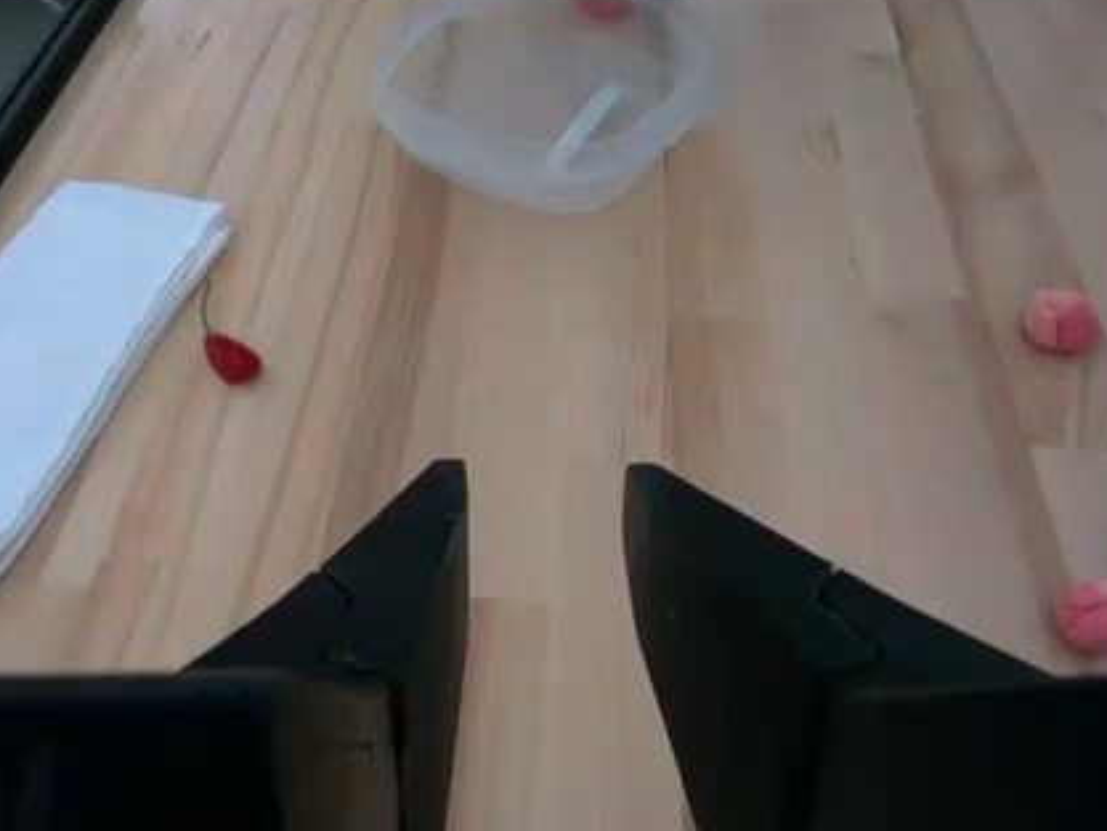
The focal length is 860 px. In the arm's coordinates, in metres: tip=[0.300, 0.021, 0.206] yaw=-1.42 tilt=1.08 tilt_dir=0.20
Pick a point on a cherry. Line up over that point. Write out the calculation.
Cherry: at (232, 354)
Spot straight below the gripper: below the image
Gap right in the image ≈ -0.136 m
Gap up in the image ≈ 0.207 m
Image right, in the arm's axes = (cos(yaw), sin(yaw)) = (cos(-1.42), sin(-1.42)) = (0.150, -0.989)
Image up, in the arm's axes = (-sin(yaw), cos(yaw)) = (0.989, 0.150)
Move = gap right × image right + gap up × image up = -0.136 × (0.150, -0.989) + 0.207 × (0.989, 0.150) = (0.184, 0.166) m
Target = tip + move = (0.300, 0.021) + (0.184, 0.166) = (0.484, 0.187) m
Distance to move = √(0.184² + 0.166²) = 0.248 m
Lined up to begin with (within 0.02 m)? 0.248 ≥ 0.02, so no
